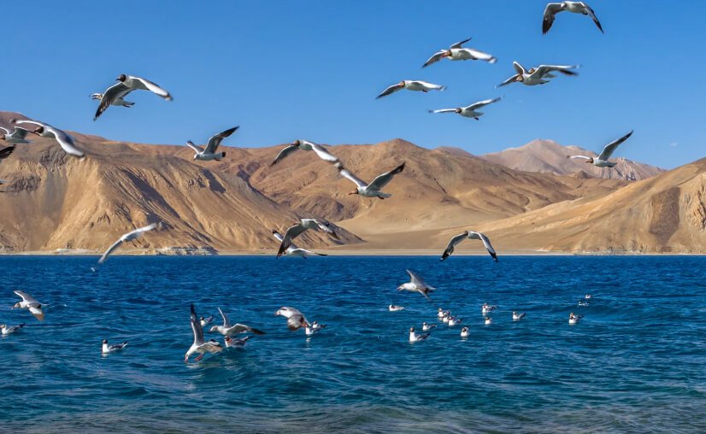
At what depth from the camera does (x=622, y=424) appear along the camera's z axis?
20141 millimetres

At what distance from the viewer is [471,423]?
2047 centimetres

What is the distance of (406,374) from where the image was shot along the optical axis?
26531mm

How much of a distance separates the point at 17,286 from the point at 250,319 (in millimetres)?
35491

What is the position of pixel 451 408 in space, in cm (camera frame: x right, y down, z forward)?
(262, 510, 2189)

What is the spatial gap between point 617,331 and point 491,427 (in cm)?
1932

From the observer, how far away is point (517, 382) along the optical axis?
2506 centimetres

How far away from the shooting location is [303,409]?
2202cm

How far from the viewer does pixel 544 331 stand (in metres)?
37.3

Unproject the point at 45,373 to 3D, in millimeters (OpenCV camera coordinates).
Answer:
(-9836, 5021, 26359)

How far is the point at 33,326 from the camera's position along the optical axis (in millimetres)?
38781

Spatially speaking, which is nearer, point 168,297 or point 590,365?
point 590,365

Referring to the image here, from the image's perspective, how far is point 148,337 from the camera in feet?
116

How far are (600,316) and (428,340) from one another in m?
13.7

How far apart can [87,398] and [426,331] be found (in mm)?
16742

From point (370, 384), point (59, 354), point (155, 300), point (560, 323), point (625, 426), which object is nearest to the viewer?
point (625, 426)

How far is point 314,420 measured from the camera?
20812 millimetres

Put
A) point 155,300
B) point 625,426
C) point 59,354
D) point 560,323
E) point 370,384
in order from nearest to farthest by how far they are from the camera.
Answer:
point 625,426, point 370,384, point 59,354, point 560,323, point 155,300

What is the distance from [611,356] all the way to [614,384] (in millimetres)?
5415

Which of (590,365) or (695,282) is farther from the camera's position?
(695,282)

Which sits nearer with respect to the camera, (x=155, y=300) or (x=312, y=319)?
(x=312, y=319)

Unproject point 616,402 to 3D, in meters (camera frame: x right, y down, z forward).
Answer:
(7.14, 5.04, 22.31)

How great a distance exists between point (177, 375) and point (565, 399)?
1222cm
